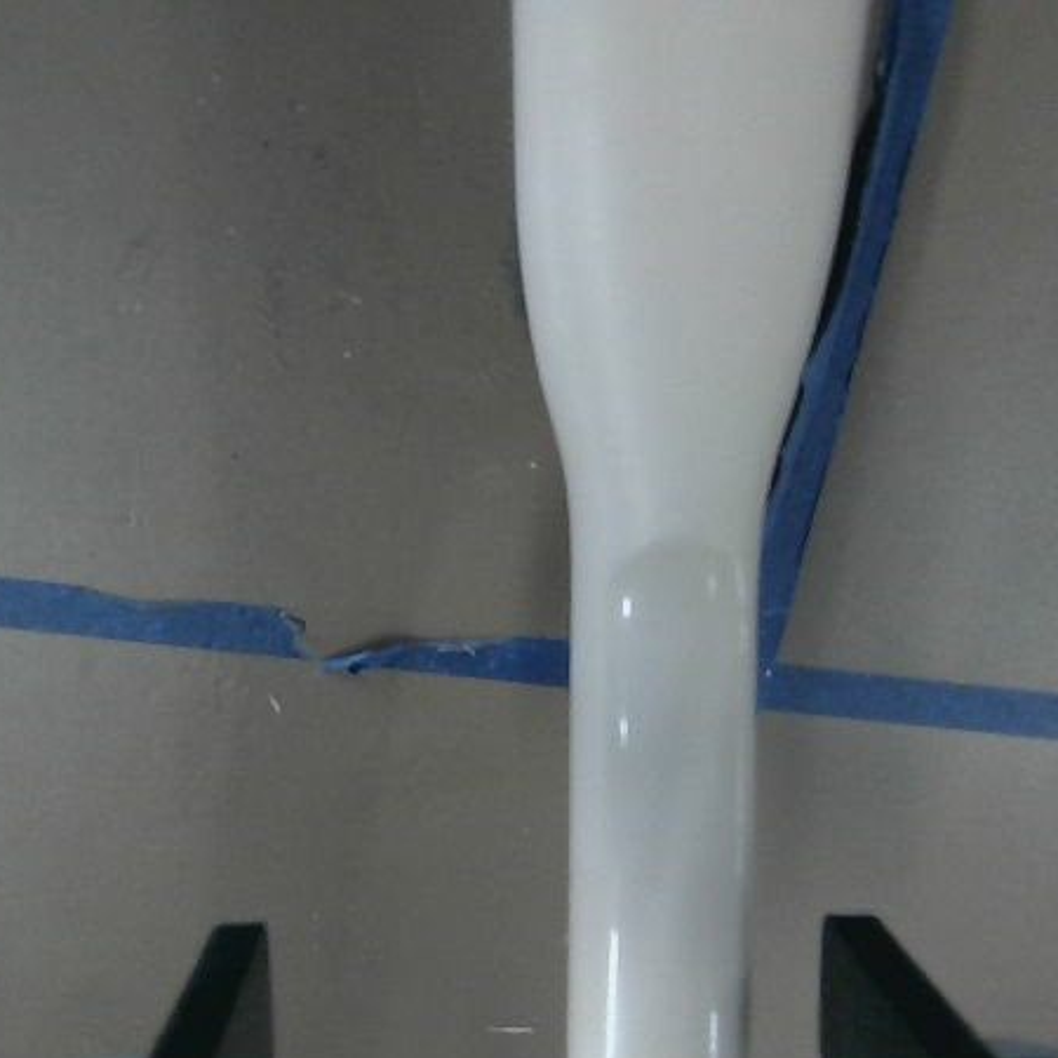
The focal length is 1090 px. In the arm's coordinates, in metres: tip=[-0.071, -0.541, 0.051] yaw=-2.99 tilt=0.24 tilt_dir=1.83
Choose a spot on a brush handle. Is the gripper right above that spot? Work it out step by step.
Brush handle: at (682, 123)
Spot straight below the gripper: (543, 965)
Offset right in the image: about 0.013 m
Offset up in the image: about 0.114 m
Image right, in the arm's axes = (cos(yaw), sin(yaw)) = (cos(-2.99), sin(-2.99)) = (-0.989, -0.151)
Image up, in the arm's axes = (-sin(yaw), cos(yaw)) = (0.151, -0.989)
Move = offset right * image right + offset up * image up = 0.013 * (-0.989, -0.151) + 0.114 * (0.151, -0.989) = (0.004, -0.115) m
Target = tip + move = (-0.071, -0.541) + (0.004, -0.115) = (-0.067, -0.656) m
Length of the move = sqrt(0.004^2 + (-0.115)^2) = 0.115 m
Lined up (within 0.02 m)? 0.115 >= 0.02, so no
